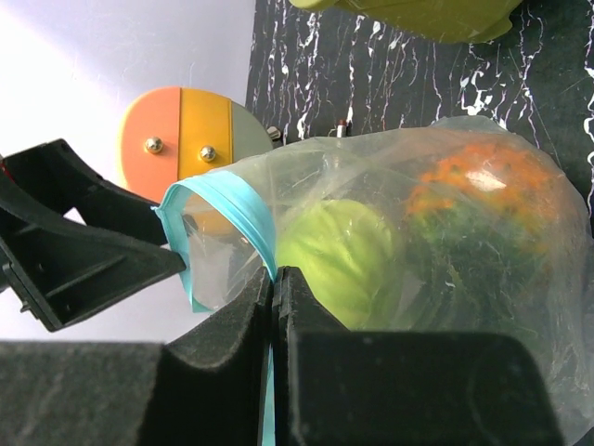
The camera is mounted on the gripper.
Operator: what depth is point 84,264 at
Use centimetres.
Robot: roughly 23.7 centimeters
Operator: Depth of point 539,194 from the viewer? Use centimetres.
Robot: roughly 23.9 centimeters
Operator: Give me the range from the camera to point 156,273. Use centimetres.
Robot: roughly 24.8 centimeters
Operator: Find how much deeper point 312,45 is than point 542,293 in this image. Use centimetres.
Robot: roughly 38.7 centimeters
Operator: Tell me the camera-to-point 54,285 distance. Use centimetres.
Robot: roughly 23.4 centimeters
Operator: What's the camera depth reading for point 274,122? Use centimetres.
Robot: roughly 71.5 centimeters
